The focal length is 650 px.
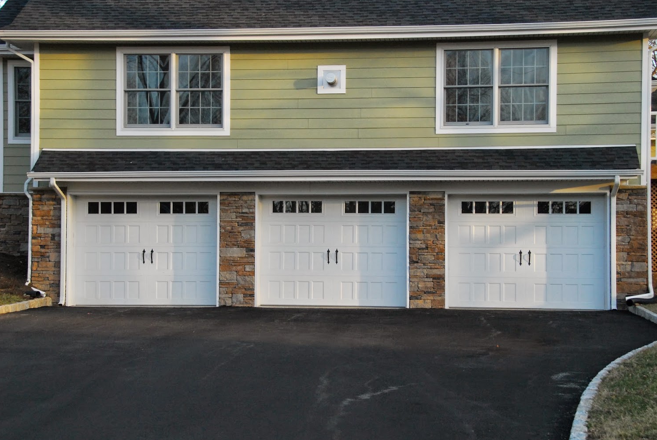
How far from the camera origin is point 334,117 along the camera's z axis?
41.6ft

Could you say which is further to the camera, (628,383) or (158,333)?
(158,333)

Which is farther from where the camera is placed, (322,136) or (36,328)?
(322,136)

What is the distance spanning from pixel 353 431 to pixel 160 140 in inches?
349

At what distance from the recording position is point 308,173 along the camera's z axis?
12088 millimetres

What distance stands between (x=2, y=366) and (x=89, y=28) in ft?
24.4

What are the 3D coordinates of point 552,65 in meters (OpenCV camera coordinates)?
(4.27, -2.95, 12.33)

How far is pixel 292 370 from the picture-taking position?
744cm

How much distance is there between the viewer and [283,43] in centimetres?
1267

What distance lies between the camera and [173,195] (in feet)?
42.0

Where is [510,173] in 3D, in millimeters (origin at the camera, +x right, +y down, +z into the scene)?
(3277, -847, 11704)

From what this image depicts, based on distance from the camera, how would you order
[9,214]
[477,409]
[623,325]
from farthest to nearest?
1. [9,214]
2. [623,325]
3. [477,409]

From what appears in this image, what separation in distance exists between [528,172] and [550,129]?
125cm

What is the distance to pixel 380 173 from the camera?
11934 millimetres

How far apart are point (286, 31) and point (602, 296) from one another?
7.83 meters

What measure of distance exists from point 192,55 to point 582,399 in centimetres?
987

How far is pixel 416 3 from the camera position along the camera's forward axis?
514 inches

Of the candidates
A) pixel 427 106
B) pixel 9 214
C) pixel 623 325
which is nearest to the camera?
pixel 623 325

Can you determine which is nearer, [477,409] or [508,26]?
[477,409]

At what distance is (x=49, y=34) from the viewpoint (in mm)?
12470

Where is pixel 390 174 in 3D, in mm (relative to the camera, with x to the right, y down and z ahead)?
(1144, -840, 11935)

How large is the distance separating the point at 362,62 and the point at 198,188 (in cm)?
404

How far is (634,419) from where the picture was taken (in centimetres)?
522
